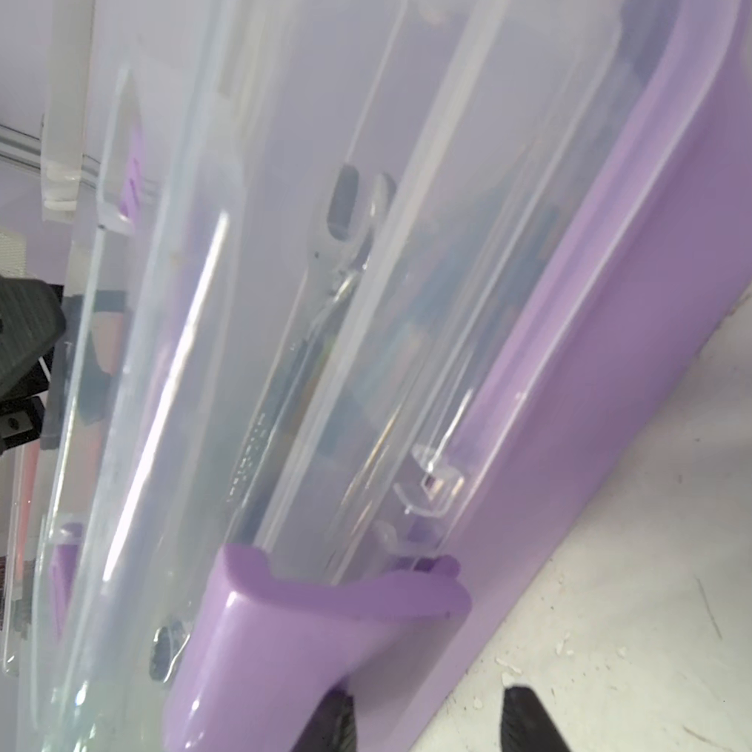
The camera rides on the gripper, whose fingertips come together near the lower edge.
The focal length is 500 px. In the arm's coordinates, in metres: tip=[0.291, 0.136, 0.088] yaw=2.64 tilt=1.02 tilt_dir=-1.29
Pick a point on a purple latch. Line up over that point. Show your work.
Purple latch: pixel (320, 636)
Going straight down, the gripper lands at: (625, 660)
Error right in the picture ~ -0.002 m
Error up in the picture ~ 0.016 m
Picture right, in the arm's axes = (cos(yaw), sin(yaw)) = (cos(2.64), sin(2.64)) = (-0.877, 0.481)
Picture up, in the arm's axes = (-sin(yaw), cos(yaw)) = (-0.481, -0.877)
Move = error right * picture right + error up * picture up = -0.002 * (-0.877, 0.481) + 0.016 * (-0.481, -0.877) = (-0.006, -0.015) m
New position = tip + move = (0.291, 0.136) + (-0.006, -0.015) = (0.285, 0.121) m
Distance to move = sqrt((-0.006)**2 + (-0.015)**2) = 0.016 m
Already lined up (within 0.02 m)? 0.016 < 0.02, so yes
